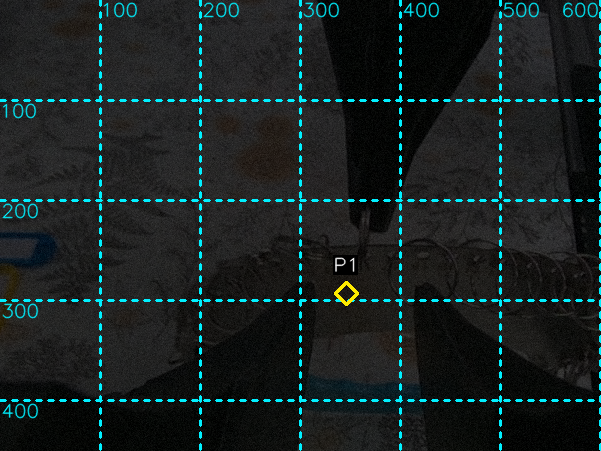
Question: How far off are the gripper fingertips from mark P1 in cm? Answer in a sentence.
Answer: Measured at the fingertips, my distance to mark P1 is 2 centimeters.

